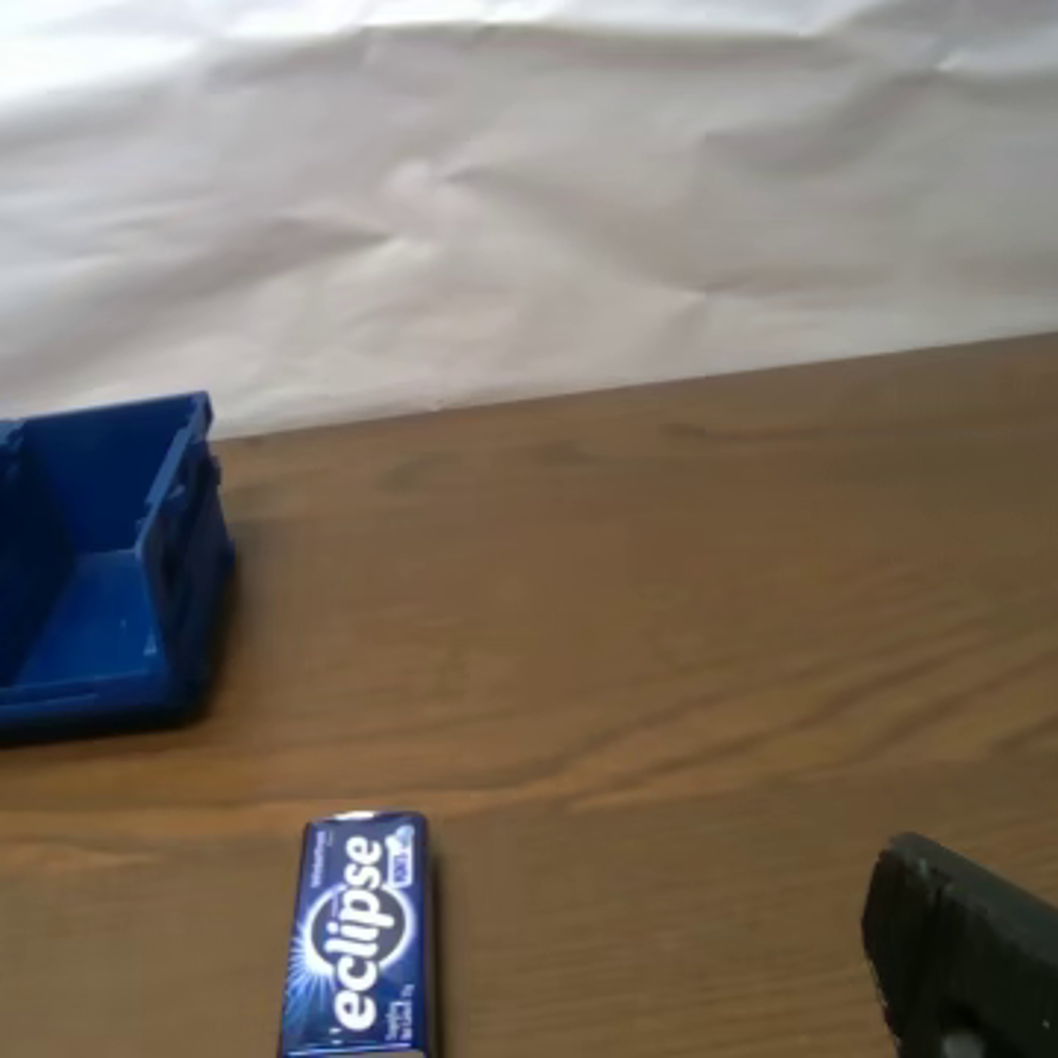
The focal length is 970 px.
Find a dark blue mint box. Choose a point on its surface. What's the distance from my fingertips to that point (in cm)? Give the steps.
Where the fingertips would meet: at (420, 834), depth ≈ 9.9 cm
Dark blue mint box: at (360, 985), depth ≈ 25.3 cm
Forward = object depth - fingertip depth = 25.3 - 9.9 = 15.4 cm
Right of the fingertips ≈ -1.5 cm
Down from the fingertips ≈ 8.7 cm
Distance = √(forward² + right² + down²) = √(15.4² + (-1.5)² + 8.7²) = 17.8 cm
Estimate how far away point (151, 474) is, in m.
0.49
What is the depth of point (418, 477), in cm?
54.8
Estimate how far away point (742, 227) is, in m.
0.57
